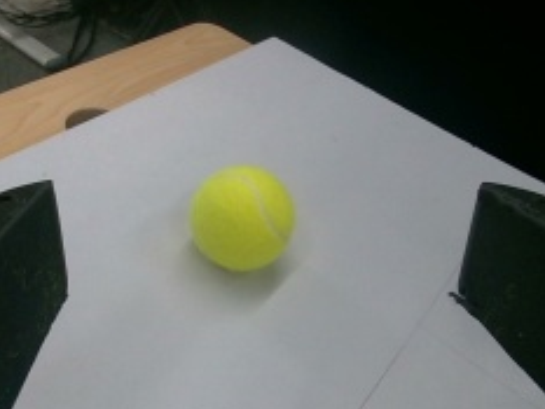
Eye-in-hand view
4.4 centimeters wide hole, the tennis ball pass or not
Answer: no
